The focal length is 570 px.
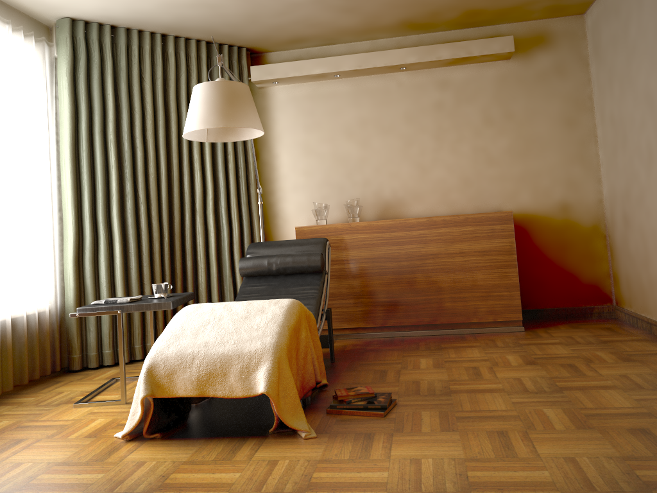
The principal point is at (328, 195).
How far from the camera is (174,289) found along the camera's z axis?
4395mm

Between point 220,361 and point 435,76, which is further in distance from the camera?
point 435,76

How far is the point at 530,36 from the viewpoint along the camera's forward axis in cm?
473

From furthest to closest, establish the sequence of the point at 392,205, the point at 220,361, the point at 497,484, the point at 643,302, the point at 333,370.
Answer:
the point at 392,205, the point at 643,302, the point at 333,370, the point at 220,361, the point at 497,484

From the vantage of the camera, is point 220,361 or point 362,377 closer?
point 220,361

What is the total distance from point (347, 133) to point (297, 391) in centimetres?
289

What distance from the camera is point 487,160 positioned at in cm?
473

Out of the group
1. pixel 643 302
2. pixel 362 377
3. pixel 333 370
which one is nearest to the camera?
pixel 362 377

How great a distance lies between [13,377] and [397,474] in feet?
8.36

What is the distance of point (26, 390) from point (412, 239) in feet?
9.12

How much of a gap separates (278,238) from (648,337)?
2881mm

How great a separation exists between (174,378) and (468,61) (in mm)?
3509

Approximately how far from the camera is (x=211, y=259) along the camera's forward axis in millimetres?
4544

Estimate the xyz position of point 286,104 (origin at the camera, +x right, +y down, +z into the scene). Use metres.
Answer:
(-0.37, -0.81, 5.03)

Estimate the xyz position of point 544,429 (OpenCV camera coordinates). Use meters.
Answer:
(0.84, 0.92, 2.22)

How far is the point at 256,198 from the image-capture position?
189 inches

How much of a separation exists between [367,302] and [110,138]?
227 cm

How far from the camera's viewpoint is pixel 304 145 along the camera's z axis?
4980mm

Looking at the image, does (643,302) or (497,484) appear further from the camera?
(643,302)

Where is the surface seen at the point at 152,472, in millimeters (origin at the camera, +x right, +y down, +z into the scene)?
(-644, 1011, 2071)

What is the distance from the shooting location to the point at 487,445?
2.10 m

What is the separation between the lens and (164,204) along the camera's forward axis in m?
4.34

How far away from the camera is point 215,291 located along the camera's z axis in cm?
452
